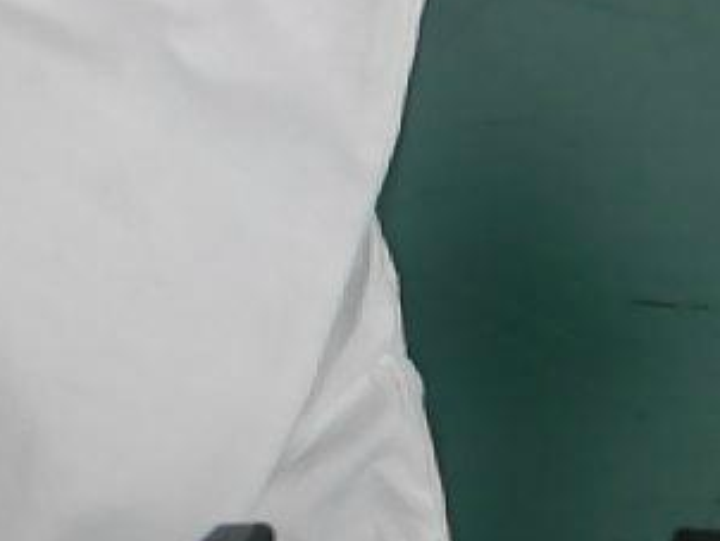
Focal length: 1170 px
[INFO] the surface at x=234, y=215 z distance from camera: 25.5 centimetres.
[INFO] depth of the surface at x=685, y=94: 24.3 centimetres.
[INFO] the T-shirt near x=56, y=263 distance to camera: 24.8 centimetres.
[INFO] the surface at x=420, y=79 range from camera: 24.8 centimetres.
[INFO] estimated depth of the surface at x=208, y=318: 25.4 centimetres.
